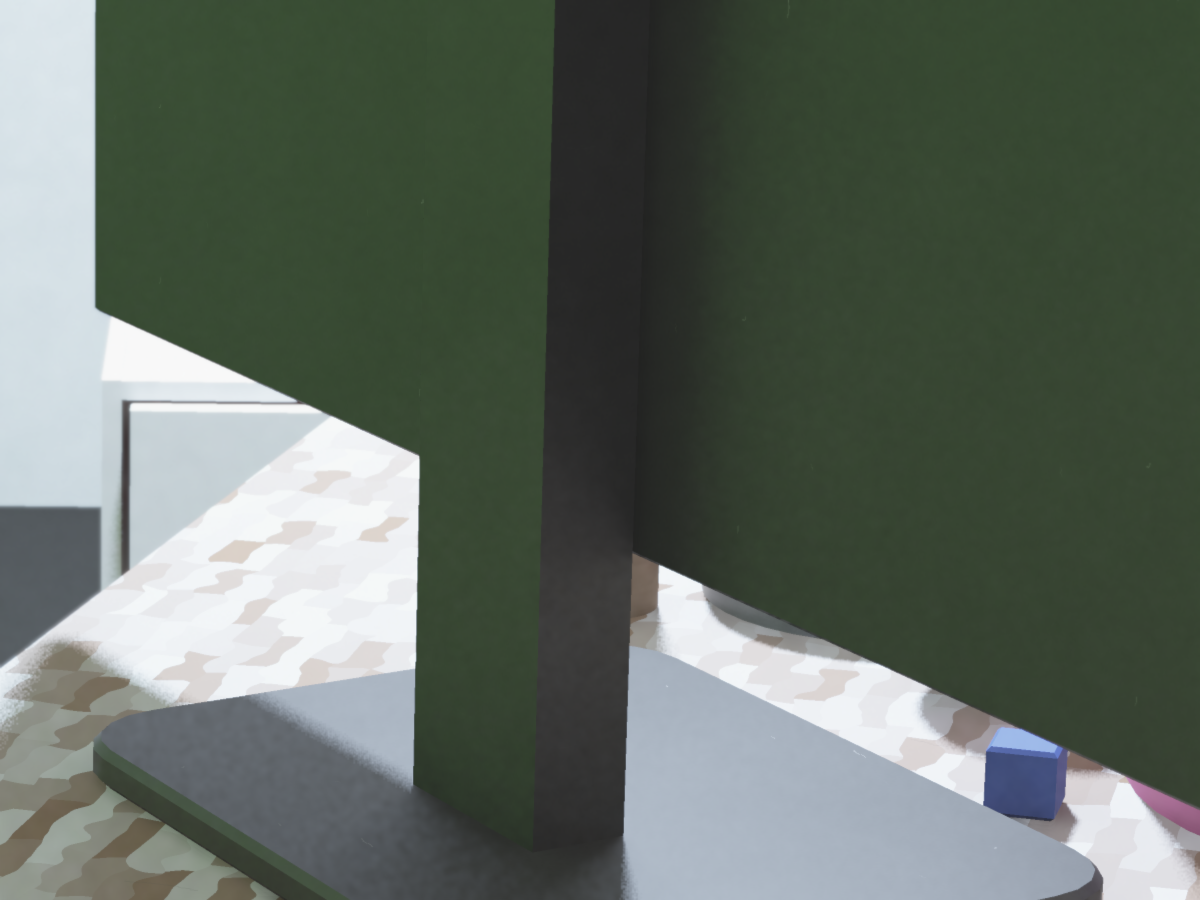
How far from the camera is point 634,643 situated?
1.253 metres

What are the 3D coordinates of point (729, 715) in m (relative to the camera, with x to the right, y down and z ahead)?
(0.033, 0.067, 1.161)

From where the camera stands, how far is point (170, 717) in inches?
45.13

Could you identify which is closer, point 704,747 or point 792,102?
point 792,102

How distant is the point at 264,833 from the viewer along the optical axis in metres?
1.064

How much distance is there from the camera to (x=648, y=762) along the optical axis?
1.123 m

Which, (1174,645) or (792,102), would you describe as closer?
(1174,645)

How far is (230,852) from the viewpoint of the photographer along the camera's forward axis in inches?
41.99

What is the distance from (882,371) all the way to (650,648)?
0.298 m

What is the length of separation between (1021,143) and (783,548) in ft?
0.423

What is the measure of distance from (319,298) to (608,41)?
0.581 ft

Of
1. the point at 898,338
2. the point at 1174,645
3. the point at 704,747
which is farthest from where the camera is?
the point at 704,747

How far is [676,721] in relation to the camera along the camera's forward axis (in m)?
1.155

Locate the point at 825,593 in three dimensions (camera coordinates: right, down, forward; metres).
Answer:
(0.049, 0.031, 0.991)

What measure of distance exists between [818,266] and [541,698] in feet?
0.436

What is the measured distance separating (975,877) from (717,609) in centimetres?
25.0

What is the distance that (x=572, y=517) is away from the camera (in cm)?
104.1

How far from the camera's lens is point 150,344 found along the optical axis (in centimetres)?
257.7

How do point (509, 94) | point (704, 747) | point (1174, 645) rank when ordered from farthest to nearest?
1. point (704, 747)
2. point (509, 94)
3. point (1174, 645)

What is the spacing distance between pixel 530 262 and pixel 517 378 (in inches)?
1.11

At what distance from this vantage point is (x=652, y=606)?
1.283 metres

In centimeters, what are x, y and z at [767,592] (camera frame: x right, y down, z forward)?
(3.7, 3.1, 101.0)
